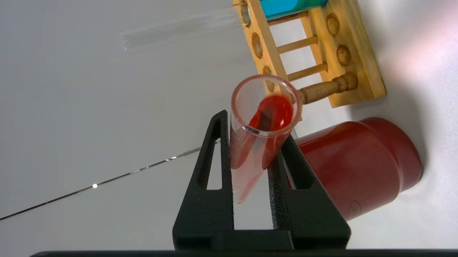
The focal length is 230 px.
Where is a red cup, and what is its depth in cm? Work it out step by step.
Position in the image: (357, 164)
Opposite edges: (342, 122), (390, 202)
Span in the image = √((390 − 342)² + (202 − 122)²) = 93 px
Real span ≈ 7.4 cm
Distance from the camera = focal length × real span ÷ span in the image = 230 × 7.4 ÷ 93 = 18.3 cm
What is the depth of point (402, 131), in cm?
18.9
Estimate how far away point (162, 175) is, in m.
0.386
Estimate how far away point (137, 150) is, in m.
0.382
